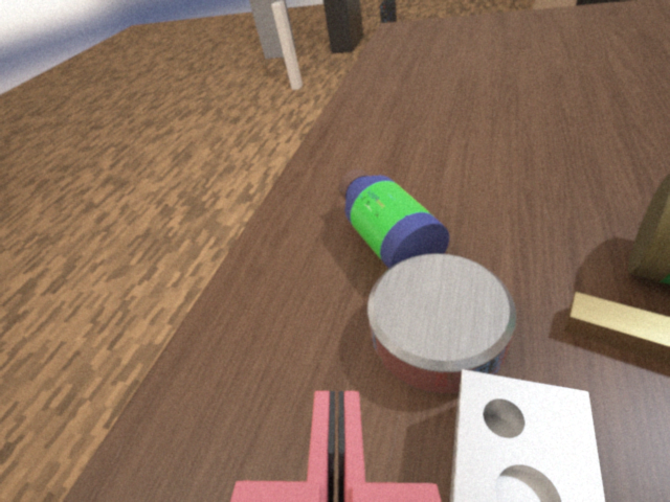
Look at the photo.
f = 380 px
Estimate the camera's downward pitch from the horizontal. around 44°
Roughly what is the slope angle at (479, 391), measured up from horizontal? around 0°
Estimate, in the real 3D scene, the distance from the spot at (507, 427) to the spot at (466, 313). around 60 mm
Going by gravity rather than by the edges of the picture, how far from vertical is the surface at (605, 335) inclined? around 0°
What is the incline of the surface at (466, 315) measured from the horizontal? around 0°
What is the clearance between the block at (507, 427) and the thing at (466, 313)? around 5 mm
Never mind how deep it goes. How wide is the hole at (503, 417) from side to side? around 17 mm
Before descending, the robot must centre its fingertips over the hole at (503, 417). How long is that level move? around 68 mm
